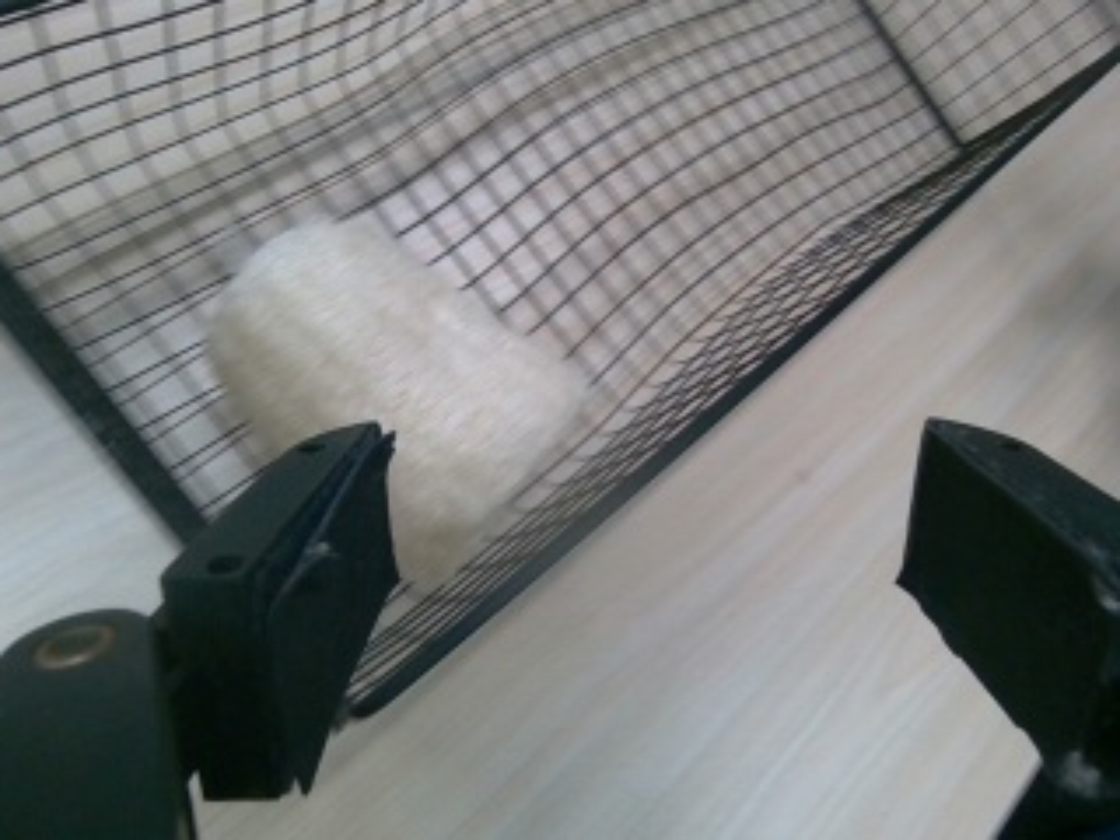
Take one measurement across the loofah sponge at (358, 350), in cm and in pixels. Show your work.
Real size: about 7.8 cm
Edges: (256, 253), (513, 496)
Size in the image = sqrt((513 - 256)^2 + (496 - 253)^2) = 354 px
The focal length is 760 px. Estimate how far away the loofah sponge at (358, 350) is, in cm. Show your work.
Depth = focal length * real size / size in the image = 760 * 7.8 / 354 = 16.7 cm
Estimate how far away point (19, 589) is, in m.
0.183
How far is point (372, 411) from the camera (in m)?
0.164
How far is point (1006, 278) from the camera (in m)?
0.355
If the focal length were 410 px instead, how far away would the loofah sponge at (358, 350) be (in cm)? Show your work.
Depth = focal length * real size / size in the image = 410 * 7.8 / 354 = 9.0 cm
